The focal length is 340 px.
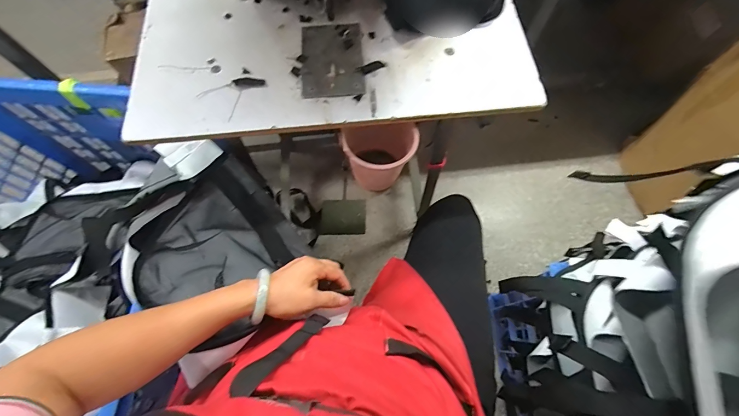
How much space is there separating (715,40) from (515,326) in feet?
3.43

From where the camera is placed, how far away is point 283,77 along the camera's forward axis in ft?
1.64

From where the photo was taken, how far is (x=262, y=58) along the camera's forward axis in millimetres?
514

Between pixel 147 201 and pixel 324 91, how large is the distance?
395 millimetres

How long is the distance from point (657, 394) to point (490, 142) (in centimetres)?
107.3

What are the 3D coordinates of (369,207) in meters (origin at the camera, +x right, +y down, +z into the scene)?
(-0.001, -0.003, 1.137)

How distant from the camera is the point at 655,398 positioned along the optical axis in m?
0.32

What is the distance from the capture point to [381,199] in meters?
1.16

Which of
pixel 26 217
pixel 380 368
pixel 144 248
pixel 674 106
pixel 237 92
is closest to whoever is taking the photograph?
pixel 380 368

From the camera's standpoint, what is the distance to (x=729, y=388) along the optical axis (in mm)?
270

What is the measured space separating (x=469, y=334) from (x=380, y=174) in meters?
0.58

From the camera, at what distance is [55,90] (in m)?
0.75

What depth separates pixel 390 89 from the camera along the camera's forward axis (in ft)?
1.63

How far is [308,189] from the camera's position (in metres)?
1.17

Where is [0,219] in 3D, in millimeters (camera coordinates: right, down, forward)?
(-904, 29, 827)

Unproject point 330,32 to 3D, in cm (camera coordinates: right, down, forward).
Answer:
(-6.2, -27.7, 53.0)

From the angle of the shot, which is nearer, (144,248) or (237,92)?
(237,92)

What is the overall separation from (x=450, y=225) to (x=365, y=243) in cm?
54.7

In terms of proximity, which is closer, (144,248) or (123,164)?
(144,248)

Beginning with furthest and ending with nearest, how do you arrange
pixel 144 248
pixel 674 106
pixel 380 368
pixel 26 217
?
pixel 674 106 > pixel 26 217 > pixel 144 248 > pixel 380 368

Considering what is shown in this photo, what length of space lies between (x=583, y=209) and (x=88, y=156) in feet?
5.20

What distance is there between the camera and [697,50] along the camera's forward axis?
3.452 ft
